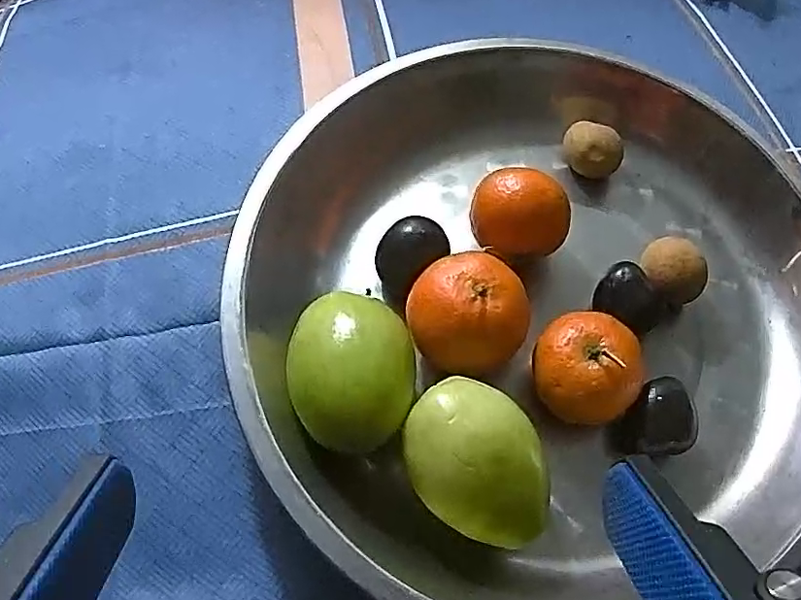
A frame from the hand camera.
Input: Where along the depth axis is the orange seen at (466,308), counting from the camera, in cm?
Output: 17.4 centimetres
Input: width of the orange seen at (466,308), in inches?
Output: 1.5 inches
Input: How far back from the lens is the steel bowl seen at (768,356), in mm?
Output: 192 millimetres
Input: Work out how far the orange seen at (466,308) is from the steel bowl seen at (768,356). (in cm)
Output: 12.9 centimetres
